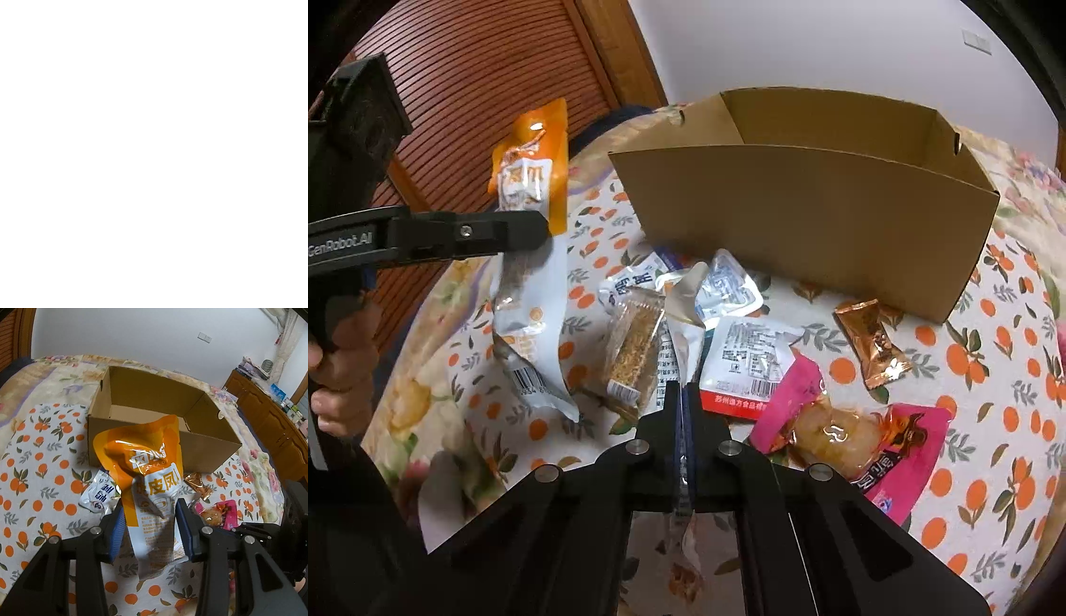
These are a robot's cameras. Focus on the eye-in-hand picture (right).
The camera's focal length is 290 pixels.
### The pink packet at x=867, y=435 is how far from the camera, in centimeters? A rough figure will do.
From the viewpoint of this photo, the pink packet at x=867, y=435 is 12 centimeters away.

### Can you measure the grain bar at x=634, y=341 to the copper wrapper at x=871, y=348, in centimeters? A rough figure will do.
Between the grain bar at x=634, y=341 and the copper wrapper at x=871, y=348, the distance is 17 centimeters.

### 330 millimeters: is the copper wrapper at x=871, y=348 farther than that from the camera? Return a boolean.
False

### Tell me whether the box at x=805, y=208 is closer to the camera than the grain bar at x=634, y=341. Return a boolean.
True

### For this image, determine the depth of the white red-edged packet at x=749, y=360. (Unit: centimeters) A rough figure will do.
From the viewpoint of this photo, the white red-edged packet at x=749, y=360 is 18 centimeters away.

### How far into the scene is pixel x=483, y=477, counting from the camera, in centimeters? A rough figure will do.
The camera sees pixel x=483, y=477 at a depth of 22 centimeters.

